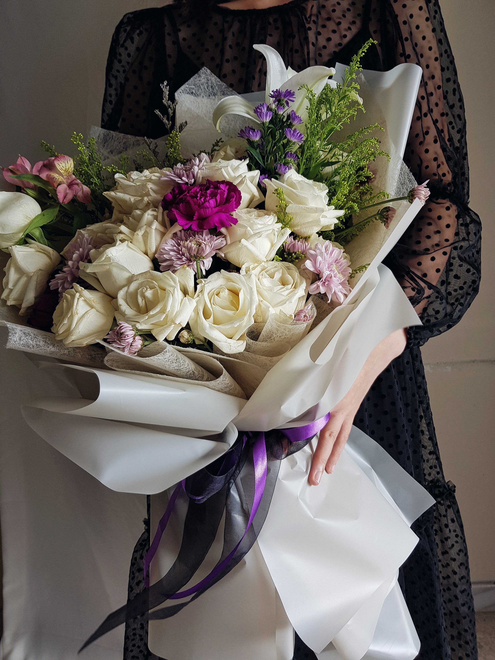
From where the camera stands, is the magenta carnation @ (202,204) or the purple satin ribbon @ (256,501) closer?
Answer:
magenta carnation
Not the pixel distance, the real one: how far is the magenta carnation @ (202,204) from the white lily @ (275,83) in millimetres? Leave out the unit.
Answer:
197
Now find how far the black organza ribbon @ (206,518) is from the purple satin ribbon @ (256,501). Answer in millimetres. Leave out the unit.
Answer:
54
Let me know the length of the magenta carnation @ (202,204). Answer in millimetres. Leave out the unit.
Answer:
61
